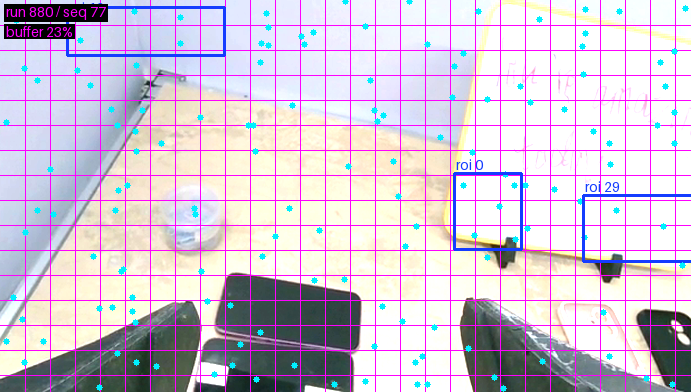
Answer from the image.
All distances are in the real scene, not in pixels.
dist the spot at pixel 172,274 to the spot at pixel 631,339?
0.533 m
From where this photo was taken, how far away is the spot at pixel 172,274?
0.500 m
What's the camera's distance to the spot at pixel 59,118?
0.525 m
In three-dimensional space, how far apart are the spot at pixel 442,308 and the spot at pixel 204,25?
0.498 m
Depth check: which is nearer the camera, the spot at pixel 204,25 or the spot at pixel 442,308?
the spot at pixel 442,308
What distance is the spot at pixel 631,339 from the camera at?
0.553 m
